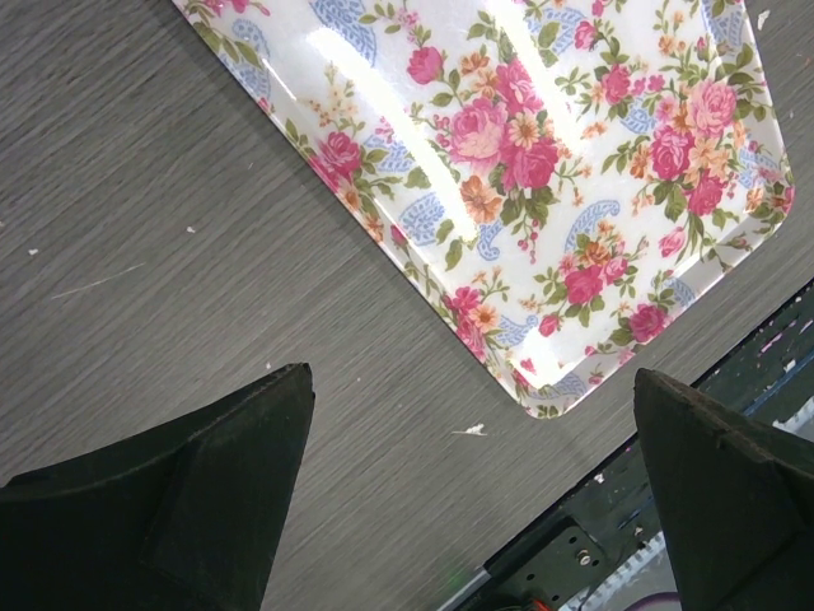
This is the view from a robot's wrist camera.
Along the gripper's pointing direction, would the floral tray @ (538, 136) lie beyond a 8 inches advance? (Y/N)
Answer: N
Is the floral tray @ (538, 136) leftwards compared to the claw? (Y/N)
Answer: N
